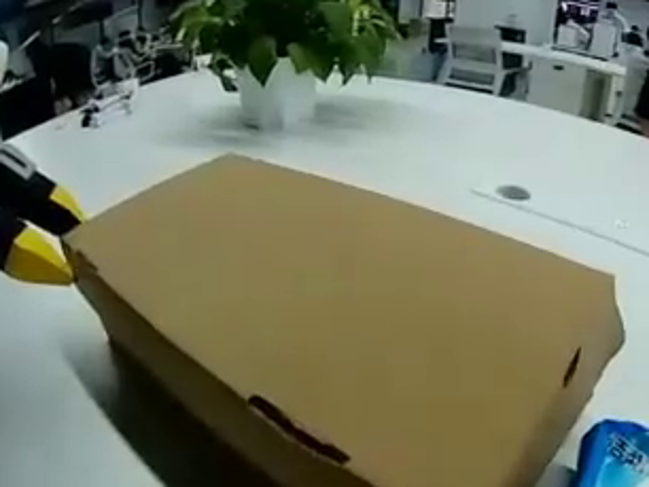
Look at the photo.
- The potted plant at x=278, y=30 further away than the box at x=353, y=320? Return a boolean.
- True
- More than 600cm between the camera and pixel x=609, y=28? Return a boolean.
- False
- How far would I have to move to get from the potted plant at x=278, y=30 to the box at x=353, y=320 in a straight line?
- Approx. 62.0cm.
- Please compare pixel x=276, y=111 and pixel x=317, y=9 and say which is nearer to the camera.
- Pixel x=317, y=9.
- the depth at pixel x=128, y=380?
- Approx. 27.3cm.
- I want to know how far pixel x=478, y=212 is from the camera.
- Approx. 44.6cm.
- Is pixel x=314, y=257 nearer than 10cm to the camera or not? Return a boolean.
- False
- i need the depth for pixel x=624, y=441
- Approx. 15.3cm.
